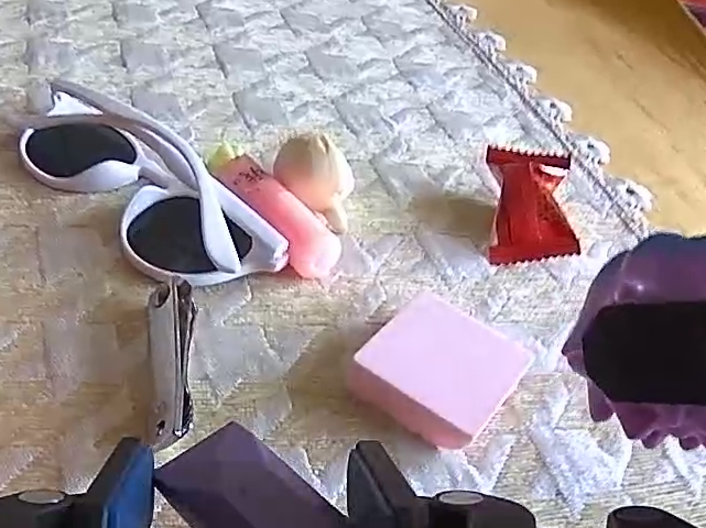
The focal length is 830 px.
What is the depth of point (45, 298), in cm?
24.5
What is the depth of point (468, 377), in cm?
22.7
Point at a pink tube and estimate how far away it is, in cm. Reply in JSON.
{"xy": [277, 215], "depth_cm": 26.5}
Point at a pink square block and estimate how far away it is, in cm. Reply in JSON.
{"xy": [434, 370], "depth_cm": 22.7}
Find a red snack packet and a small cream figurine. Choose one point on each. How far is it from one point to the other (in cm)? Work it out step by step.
Red snack packet: pixel (530, 206), depth ≈ 28.4 cm
Small cream figurine: pixel (315, 178), depth ≈ 27.4 cm
Difference in the image plane ≈ 7.9 cm
Depth difference = 28.4 − 27.4 = 1.0 cm
Straight-line distance = √(difference in the image plane² + depth difference²) = √(7.9² + 1.0²) = 8.0 cm
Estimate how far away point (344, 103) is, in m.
0.35
